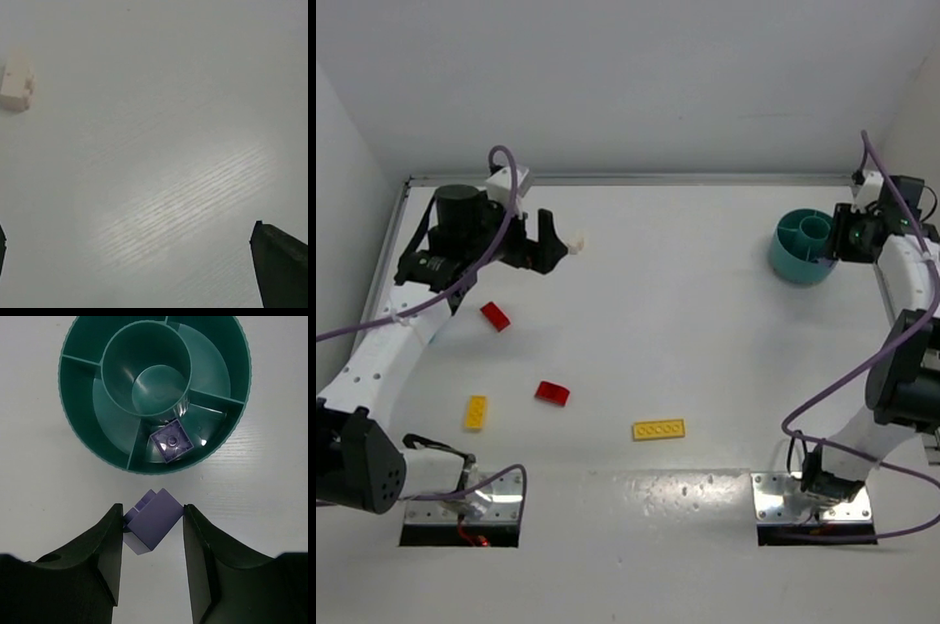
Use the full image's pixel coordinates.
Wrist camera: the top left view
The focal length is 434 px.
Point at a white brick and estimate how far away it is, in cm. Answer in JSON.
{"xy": [16, 82], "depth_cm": 37.8}
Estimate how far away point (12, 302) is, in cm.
36.4
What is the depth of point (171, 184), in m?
0.412
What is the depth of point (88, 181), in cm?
39.9
